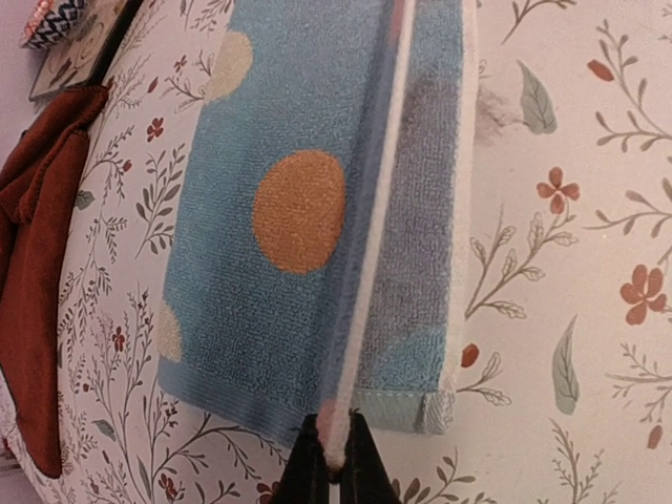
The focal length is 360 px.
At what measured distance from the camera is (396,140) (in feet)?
0.389

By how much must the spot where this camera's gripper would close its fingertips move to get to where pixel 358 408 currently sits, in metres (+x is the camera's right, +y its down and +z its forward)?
(0.009, 0.005, 0.024)

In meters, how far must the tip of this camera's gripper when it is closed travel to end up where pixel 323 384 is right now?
0.024

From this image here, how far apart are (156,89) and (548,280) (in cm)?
23.6

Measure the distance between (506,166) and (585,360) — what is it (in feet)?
0.229

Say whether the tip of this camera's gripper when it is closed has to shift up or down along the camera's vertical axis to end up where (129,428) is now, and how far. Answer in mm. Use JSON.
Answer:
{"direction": "down", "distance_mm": 57}

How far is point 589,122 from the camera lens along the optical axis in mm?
98

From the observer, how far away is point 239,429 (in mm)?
139

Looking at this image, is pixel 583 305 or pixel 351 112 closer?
pixel 583 305

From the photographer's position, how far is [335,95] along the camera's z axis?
0.435ft

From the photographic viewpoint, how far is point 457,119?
0.375 feet

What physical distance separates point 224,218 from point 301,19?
0.100m

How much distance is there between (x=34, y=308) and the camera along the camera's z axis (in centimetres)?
21.2

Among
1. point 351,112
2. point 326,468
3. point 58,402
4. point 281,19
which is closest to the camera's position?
point 326,468

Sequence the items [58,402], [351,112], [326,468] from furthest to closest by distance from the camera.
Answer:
[58,402] > [351,112] > [326,468]

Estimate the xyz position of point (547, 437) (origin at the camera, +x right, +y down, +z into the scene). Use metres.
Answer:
(0.071, 0.063, 0.092)

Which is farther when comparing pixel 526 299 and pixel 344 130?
pixel 344 130

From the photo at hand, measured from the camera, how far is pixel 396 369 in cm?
11.3

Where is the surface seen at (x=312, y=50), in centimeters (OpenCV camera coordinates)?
(-0.9, -8.5, 14.0)

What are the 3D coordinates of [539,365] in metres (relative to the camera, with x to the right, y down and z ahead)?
(0.066, 0.038, 0.097)

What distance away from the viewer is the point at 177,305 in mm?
153

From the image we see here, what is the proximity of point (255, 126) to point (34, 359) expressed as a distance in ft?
0.871

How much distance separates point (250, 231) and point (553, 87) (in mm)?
129

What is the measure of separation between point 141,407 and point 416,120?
0.198 meters

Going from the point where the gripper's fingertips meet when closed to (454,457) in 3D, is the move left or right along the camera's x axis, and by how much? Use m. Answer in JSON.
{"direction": "right", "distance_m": 0.041}

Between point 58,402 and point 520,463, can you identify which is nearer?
point 520,463

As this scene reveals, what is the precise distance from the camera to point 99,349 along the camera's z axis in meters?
0.190
